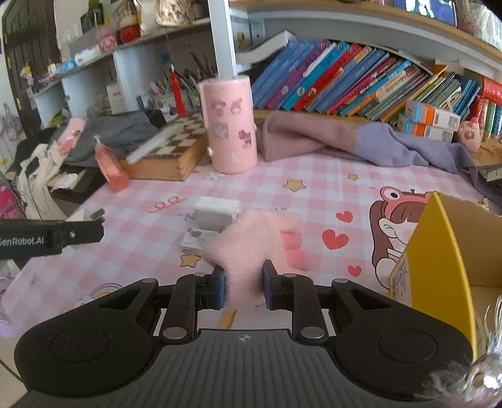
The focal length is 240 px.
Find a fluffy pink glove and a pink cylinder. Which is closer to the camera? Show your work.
Fluffy pink glove: pixel (262, 235), depth ~ 14.6 cm
Pink cylinder: pixel (225, 99), depth ~ 32.6 cm
Compare the depths: 14.6 < 32.6
Closer to the camera: fluffy pink glove
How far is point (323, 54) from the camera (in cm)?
42.5
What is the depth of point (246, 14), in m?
0.443
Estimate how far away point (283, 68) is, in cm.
48.7
